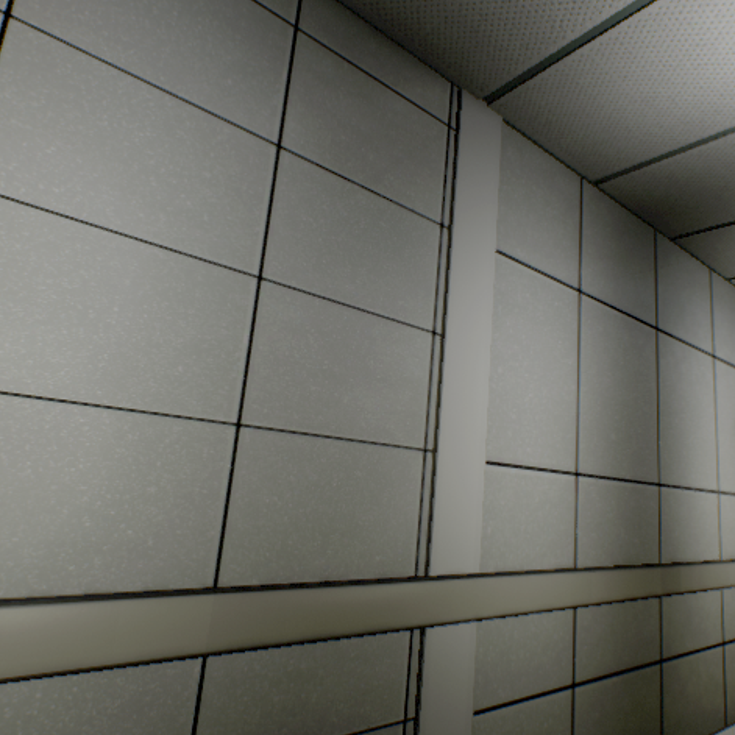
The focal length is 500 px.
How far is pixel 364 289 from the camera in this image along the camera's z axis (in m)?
1.91

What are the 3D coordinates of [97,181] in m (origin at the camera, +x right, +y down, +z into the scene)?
(-0.76, -0.52, 1.33)

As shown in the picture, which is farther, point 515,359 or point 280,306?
point 515,359

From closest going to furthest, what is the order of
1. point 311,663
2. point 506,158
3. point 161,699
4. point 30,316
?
point 30,316 → point 161,699 → point 311,663 → point 506,158

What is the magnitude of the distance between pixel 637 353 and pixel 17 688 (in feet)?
11.1

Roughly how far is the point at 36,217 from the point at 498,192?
2.02m

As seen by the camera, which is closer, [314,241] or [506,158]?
[314,241]

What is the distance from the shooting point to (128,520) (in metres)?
1.32

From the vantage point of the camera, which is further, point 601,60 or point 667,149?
point 667,149

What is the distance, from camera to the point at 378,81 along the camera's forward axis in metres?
2.04

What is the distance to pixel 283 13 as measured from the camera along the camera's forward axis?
1.77m

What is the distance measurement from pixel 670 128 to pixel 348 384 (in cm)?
209

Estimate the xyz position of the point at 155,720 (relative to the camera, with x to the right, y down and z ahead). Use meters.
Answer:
(-0.58, 0.95, 1.33)

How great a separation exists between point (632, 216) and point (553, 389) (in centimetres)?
153

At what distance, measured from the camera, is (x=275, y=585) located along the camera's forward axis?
153 cm

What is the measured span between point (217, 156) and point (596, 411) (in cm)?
237

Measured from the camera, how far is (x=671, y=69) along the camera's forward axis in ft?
7.12

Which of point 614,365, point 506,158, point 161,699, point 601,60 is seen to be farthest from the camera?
point 614,365

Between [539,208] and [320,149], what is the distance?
1388 millimetres

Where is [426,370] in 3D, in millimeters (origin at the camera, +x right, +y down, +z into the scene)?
(236, 10, 2075)

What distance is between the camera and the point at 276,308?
5.45 ft

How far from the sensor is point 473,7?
192cm

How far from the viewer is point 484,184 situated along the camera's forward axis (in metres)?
2.38
